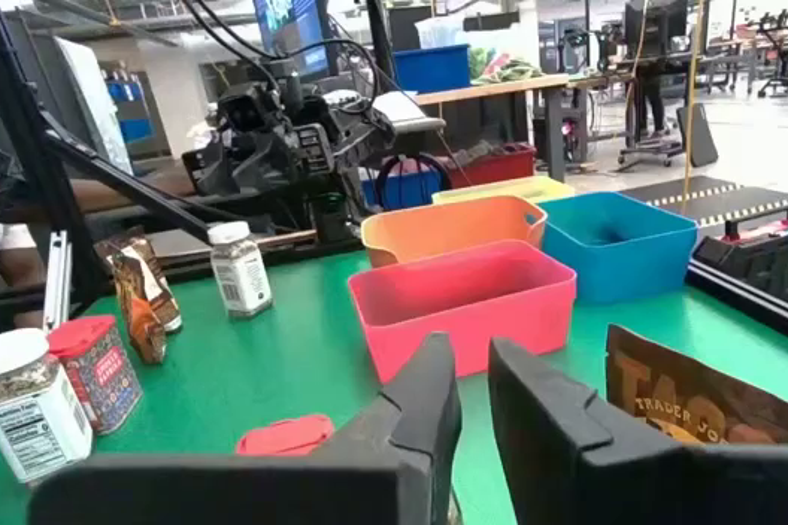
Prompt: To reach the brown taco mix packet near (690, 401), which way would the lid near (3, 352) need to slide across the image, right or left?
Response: Right

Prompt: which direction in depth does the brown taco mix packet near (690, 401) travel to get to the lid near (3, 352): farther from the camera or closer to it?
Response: Farther

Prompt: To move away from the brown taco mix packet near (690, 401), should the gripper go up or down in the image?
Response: Up

